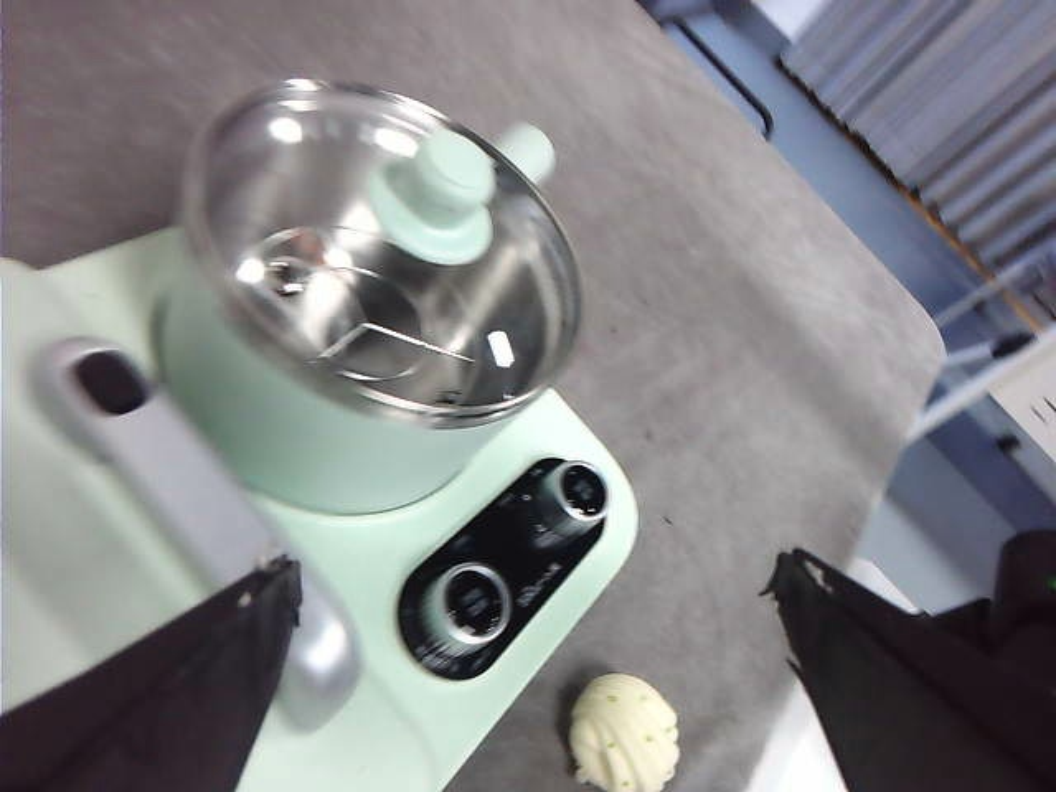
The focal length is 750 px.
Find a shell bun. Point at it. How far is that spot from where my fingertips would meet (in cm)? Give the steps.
Where the fingertips would meet: at (546, 576), depth: about 12.3 cm
Shell bun: at (622, 730), depth: about 35.5 cm
Ahead = object depth - fingertip depth = 35.5 - 12.3 = 23.2 cm
Right of the fingertips: about 3.8 cm
Down from the fingertips: about 12.8 cm
Straight-line distance = sqrt(ahead^2 + right^2 + down^2) = sqrt(23.2^2 + 3.8^2 + 12.8^2) = 26.8 cm
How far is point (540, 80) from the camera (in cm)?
68.4
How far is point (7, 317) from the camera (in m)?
0.256
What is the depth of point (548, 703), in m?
0.385
